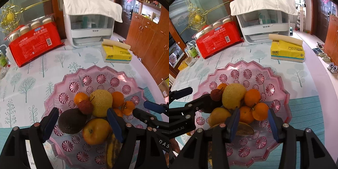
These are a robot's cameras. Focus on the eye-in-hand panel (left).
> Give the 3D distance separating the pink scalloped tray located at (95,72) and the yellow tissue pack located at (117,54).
It comes to 162 millimeters.
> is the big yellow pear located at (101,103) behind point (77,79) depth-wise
no
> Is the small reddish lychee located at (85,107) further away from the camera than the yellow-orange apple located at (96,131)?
yes
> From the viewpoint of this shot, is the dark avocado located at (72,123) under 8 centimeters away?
no
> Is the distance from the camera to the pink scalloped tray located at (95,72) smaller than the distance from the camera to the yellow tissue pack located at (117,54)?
yes
